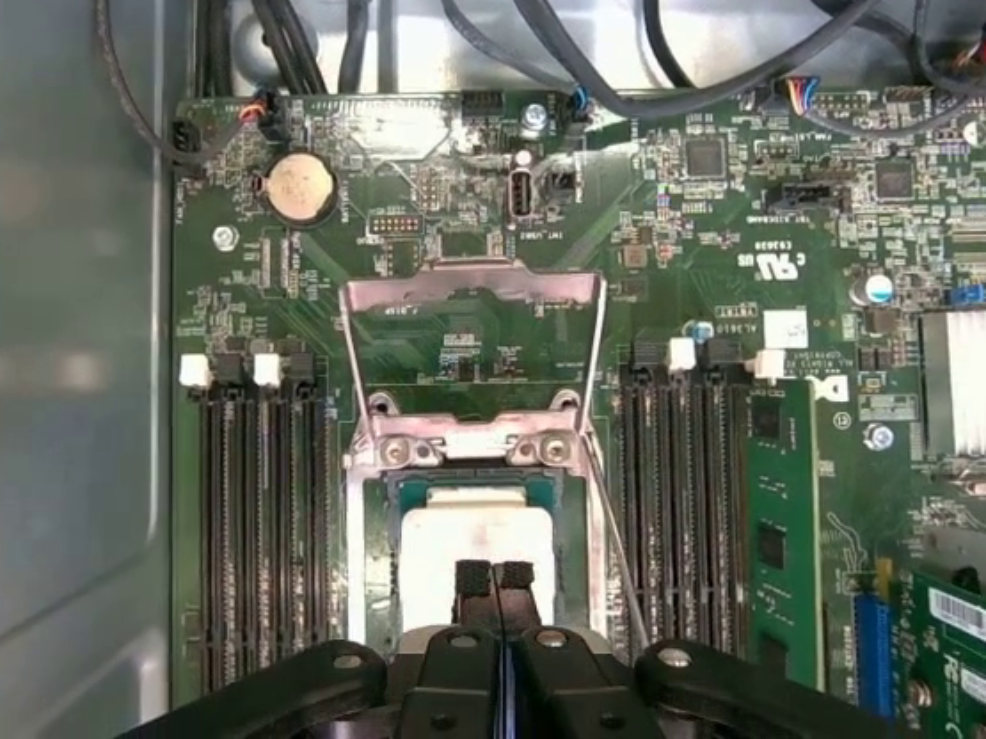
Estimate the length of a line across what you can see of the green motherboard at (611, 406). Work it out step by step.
Physical span ≈ 22.5 cm
Opposite edges: (174, 400), (927, 412)
Span in pixels = √((927 − 174)² + (412 − 400)²) = 753 px
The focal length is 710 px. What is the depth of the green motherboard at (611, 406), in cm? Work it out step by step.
Distance from the camera = focal length × physical span ÷ span in pixels = 710 × 22.5 ÷ 753 = 21.2 cm
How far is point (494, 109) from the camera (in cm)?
21.4
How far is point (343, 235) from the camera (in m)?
0.21
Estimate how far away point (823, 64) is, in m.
0.23
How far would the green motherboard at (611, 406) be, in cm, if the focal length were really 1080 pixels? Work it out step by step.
Distance from the camera = focal length × physical span ÷ span in pixels = 1080 × 22.5 ÷ 753 = 32.3 cm
